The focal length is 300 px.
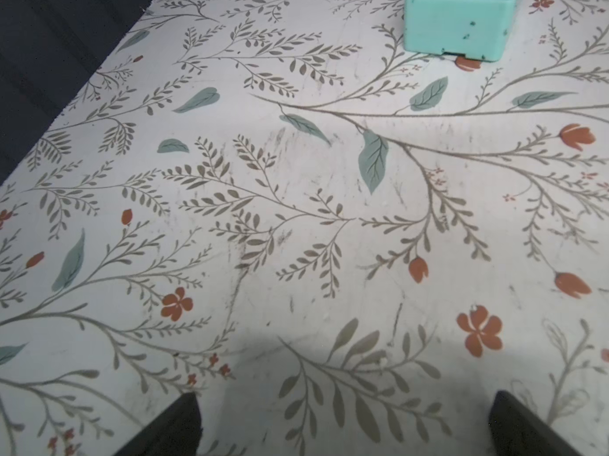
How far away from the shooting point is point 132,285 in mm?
152

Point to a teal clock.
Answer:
(459, 16)

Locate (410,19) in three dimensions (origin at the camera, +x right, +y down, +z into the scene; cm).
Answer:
(6.4, -11.6, 17.2)

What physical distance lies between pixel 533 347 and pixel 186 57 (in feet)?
0.912

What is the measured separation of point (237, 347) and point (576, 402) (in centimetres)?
12.2

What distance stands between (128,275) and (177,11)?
0.241 m

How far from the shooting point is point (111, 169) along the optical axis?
0.655 ft

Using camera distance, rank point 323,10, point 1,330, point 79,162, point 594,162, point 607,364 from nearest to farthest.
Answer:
1. point 607,364
2. point 594,162
3. point 1,330
4. point 79,162
5. point 323,10

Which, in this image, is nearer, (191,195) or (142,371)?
(142,371)

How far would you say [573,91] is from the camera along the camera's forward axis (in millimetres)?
141

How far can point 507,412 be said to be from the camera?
7.6cm

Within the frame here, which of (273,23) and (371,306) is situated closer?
(371,306)

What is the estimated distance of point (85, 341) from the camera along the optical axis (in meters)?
0.144

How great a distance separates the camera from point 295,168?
163 millimetres

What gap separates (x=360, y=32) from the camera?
0.210 metres

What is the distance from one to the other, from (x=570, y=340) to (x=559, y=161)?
7.9 centimetres

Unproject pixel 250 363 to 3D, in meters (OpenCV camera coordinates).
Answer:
(-0.020, 0.051, 0.119)

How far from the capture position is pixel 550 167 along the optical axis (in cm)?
12.5
